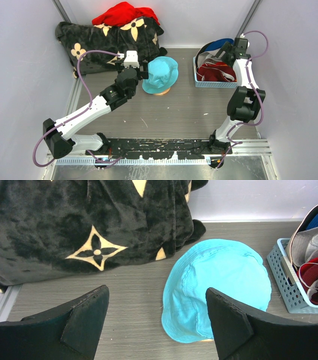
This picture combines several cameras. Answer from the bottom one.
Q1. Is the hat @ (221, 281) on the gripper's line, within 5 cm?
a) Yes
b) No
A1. b) No

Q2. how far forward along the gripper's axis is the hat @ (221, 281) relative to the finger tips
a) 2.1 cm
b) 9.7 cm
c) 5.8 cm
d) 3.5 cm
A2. c) 5.8 cm

